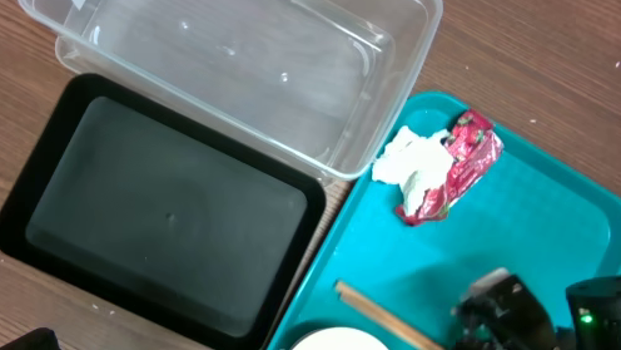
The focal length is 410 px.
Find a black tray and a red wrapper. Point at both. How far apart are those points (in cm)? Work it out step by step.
Black tray: at (157, 213), depth ~ 41.3 cm
Red wrapper: at (473, 144), depth ~ 42.2 cm
Gap in the image plane ~ 33.5 cm
Depth gap = 42.2 - 41.3 = 0.9 cm
Straight-line distance = sqrt(gap in the image plane**2 + depth gap**2) = sqrt(33.5**2 + 0.9**2) = 33.5 cm
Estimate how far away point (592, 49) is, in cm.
46.9
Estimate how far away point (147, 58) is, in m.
0.422
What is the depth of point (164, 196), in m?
0.415
